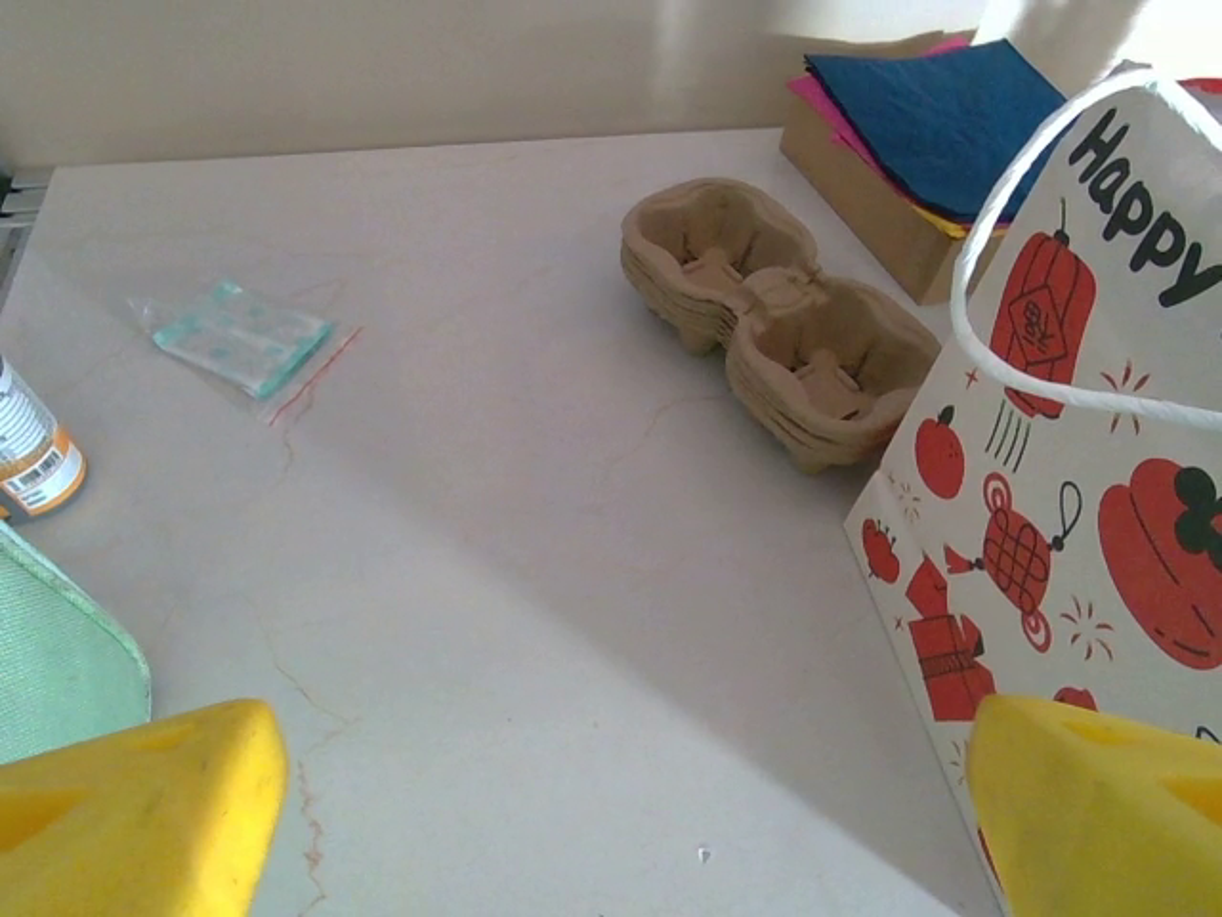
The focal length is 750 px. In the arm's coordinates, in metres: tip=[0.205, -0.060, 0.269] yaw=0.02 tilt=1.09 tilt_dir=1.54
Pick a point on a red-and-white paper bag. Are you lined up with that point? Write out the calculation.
Red-and-white paper bag: at (1070, 478)
Going straight down, the gripper lands: below the image
Gap right in the image ≈ 0.152 m
Gap up in the image ≈ 0.109 m
Image right, in the arm's axes = (cos(yaw), sin(yaw)) = (cos(0.02), sin(0.02)) = (1.000, 0.020)
Image up, in the arm's axes = (-sin(yaw), cos(yaw)) = (-0.020, 1.000)
Move = gap right × image right + gap up × image up = 0.152 × (1.000, 0.020) + 0.109 × (-0.020, 1.000) = (0.150, 0.112) m
Goal = tip + move = (0.205, -0.060) + (0.150, 0.112) = (0.355, 0.052) m
Length of the move = √(0.150² + 0.112²) = 0.187 m
Lined up (within 0.02 m)? 0.187 ≥ 0.02, so no
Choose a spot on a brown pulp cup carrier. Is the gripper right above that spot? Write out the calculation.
Brown pulp cup carrier: at (783, 316)
Going straight down, the gripper lands: below the image
Gap right in the image ≈ 0.110 m
Gap up in the image ≈ 0.288 m
Image right, in the arm's axes = (cos(yaw), sin(yaw)) = (cos(0.02), sin(0.02)) = (1.000, 0.020)
Image up, in the arm's axes = (-sin(yaw), cos(yaw)) = (-0.020, 1.000)
Move = gap right × image right + gap up × image up = 0.110 × (1.000, 0.020) + 0.288 × (-0.020, 1.000) = (0.104, 0.290) m
Goal = tip + move = (0.205, -0.060) + (0.104, 0.290) = (0.309, 0.230) m
Length of the move = √(0.104² + 0.290²) = 0.308 m
Lined up (within 0.02 m)? 0.308 ≥ 0.02, so no
